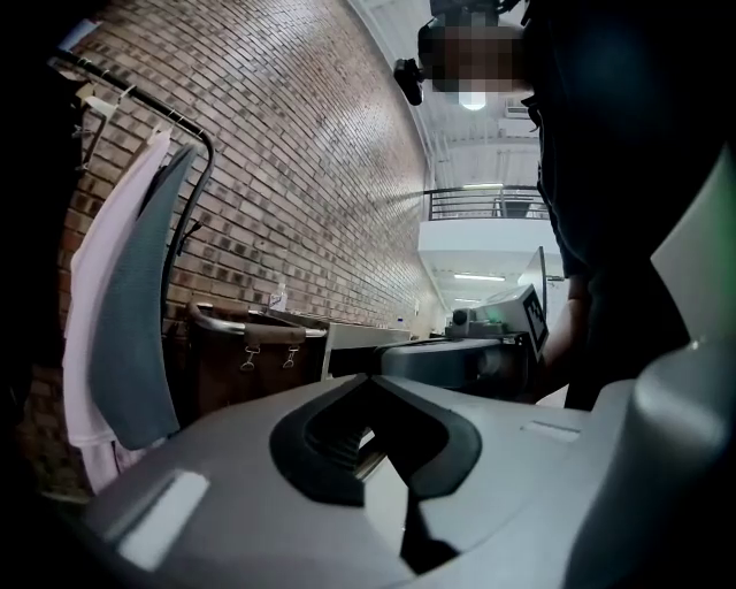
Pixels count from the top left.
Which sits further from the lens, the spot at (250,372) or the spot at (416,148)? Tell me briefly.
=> Probably the spot at (416,148).
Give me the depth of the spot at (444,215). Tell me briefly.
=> 3.16 m.
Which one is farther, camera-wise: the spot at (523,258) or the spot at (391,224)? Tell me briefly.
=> The spot at (523,258).
